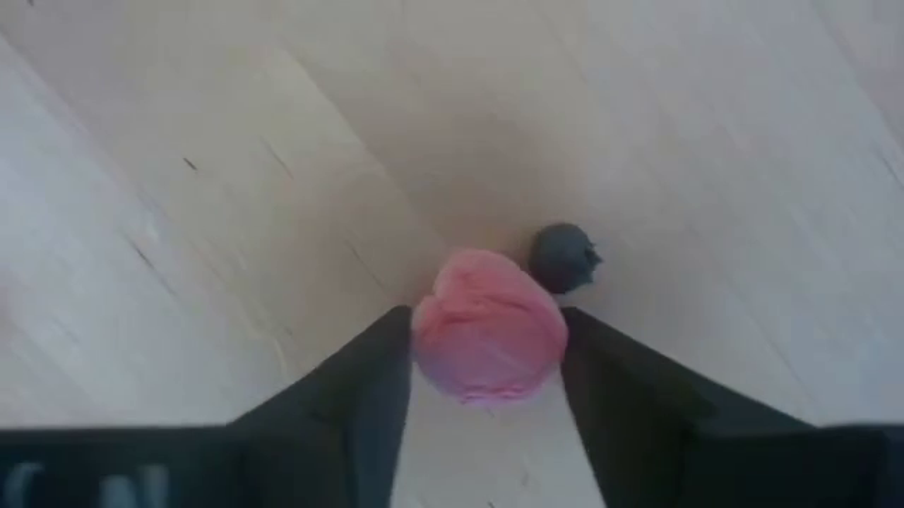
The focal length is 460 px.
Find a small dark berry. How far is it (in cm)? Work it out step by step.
Pixel: (567, 260)
Endpoints: (545, 226), (576, 288)
Apparent size = √((576 − 545)² + (288 − 226)²) = 69 px
Actual size ≈ 1.5 cm
Distance = focal length × actual size ÷ apparent size = 460 × 1.5 ÷ 69 = 10.0 cm
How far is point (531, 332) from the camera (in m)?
0.085
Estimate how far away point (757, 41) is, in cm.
9.1
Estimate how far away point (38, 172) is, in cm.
10.1
